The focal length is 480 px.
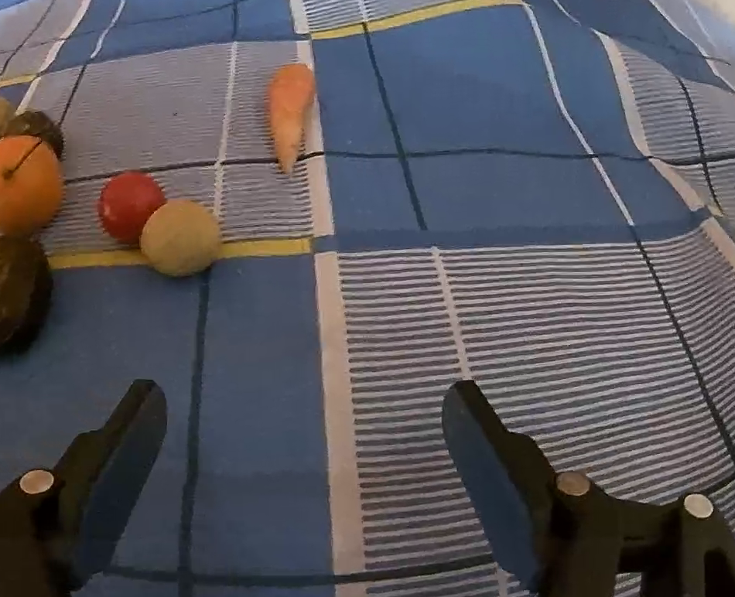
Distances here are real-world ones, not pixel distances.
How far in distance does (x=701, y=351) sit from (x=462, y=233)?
0.11m

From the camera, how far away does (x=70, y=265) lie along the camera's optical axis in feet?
0.50

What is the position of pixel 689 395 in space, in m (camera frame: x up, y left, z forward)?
(-0.037, -0.116, 0.140)

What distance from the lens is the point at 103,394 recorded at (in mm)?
129

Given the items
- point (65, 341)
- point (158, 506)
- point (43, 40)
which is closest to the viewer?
point (158, 506)

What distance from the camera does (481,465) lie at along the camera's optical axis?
9.1 centimetres

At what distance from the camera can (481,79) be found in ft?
0.74

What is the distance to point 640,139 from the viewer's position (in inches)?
8.44

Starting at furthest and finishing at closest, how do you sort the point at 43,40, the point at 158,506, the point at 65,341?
the point at 43,40 → the point at 65,341 → the point at 158,506

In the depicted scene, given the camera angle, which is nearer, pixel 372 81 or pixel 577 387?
pixel 577 387

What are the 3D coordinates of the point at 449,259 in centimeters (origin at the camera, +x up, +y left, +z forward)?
(1.3, -2.9, 16.5)

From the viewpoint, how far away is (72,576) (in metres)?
0.05

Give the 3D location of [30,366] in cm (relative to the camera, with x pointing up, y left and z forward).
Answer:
(-2.6, 11.2, 13.0)

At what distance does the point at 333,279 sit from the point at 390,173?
57 millimetres

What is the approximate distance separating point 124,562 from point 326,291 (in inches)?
4.11

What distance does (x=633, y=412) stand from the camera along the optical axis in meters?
0.14

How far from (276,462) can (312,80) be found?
0.534ft

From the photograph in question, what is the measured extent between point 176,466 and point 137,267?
0.245ft

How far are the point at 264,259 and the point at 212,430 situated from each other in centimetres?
6.2

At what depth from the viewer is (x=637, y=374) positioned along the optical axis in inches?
5.67

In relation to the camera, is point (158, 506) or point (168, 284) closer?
point (158, 506)

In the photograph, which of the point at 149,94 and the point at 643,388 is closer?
the point at 643,388

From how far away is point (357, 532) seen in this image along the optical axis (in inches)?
4.42
